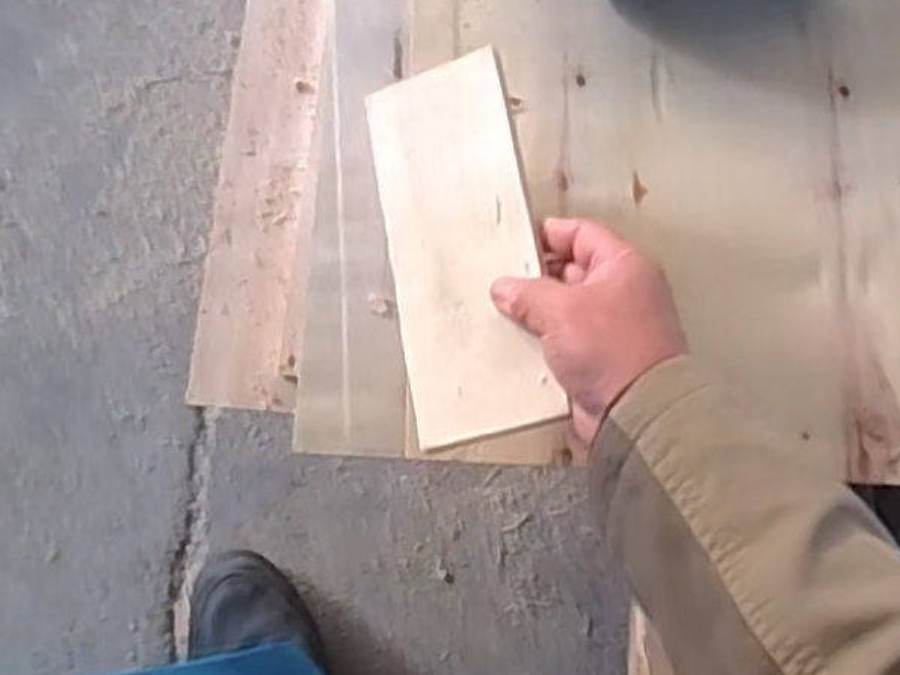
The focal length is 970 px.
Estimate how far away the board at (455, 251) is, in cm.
55.5
